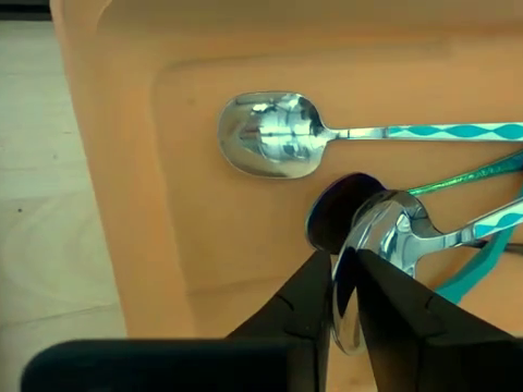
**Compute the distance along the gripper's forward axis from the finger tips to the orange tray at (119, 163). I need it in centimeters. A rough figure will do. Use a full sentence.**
The axial distance from the jaws to the orange tray at (119, 163) is 4 cm.

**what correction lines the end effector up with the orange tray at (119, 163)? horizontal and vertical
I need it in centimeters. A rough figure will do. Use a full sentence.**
To point right at the orange tray at (119, 163), I need to shift 8 cm left and 2 cm up.

